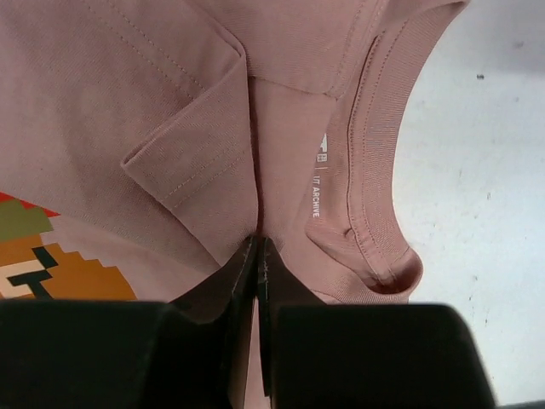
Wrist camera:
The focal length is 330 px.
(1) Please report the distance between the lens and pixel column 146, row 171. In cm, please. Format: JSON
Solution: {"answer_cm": 13.8}
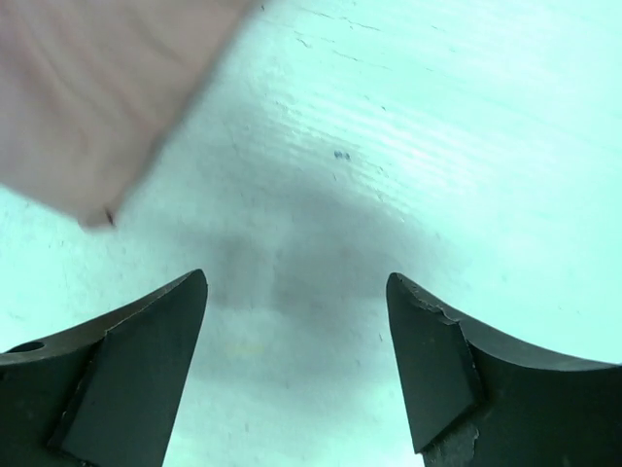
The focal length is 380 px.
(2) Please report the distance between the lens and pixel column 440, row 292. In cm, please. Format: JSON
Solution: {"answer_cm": 18.4}
